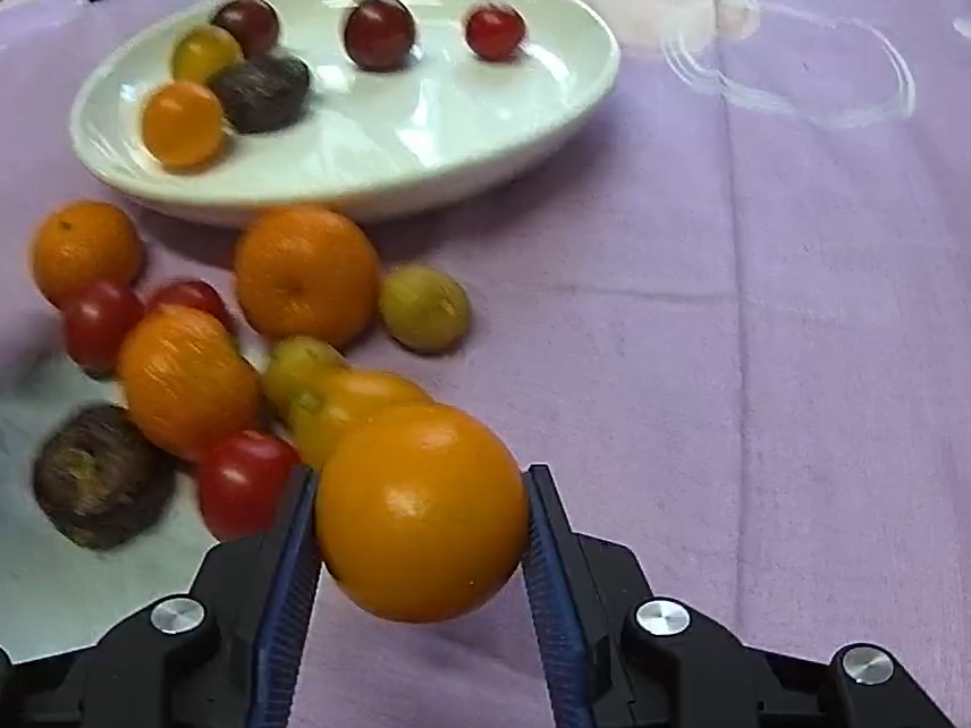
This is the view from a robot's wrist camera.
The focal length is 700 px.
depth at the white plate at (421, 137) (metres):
0.29
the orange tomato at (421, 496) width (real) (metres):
0.03
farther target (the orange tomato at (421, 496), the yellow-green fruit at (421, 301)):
yellow-green fruit
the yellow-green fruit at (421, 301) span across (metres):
0.03
